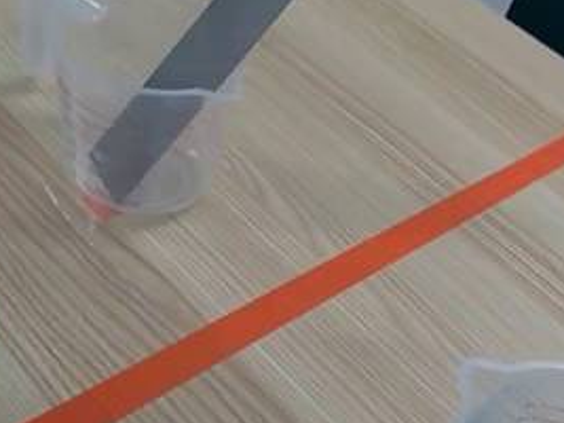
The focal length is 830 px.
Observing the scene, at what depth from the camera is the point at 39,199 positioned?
432 millimetres

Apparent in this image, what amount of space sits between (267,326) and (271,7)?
5.89 inches

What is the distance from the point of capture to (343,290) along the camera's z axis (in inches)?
16.53

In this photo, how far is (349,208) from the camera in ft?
1.53

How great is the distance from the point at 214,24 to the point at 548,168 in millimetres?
244

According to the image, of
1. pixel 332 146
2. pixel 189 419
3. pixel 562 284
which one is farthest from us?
pixel 332 146

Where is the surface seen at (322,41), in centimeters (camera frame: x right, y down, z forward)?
(3.0, -11.9, 59.2)

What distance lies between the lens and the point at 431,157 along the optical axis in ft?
1.70

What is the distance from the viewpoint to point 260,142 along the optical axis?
0.50 meters

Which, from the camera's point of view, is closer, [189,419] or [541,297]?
[189,419]

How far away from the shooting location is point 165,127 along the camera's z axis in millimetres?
394

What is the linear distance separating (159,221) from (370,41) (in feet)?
0.81

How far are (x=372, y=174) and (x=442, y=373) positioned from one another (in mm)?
145

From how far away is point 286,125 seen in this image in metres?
0.51

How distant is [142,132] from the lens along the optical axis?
0.40 m

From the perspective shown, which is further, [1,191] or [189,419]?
[1,191]

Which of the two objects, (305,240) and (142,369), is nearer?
(142,369)

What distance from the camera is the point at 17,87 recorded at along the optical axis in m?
0.49

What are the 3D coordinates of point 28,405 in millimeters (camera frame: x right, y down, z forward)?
(-102, 79, 346)

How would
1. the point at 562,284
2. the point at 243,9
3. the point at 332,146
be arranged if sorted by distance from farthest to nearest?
1. the point at 332,146
2. the point at 562,284
3. the point at 243,9

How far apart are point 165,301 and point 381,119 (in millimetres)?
209

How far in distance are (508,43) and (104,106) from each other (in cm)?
37.2

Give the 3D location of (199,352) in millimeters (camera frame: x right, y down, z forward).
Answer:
(-36, 64, 379)
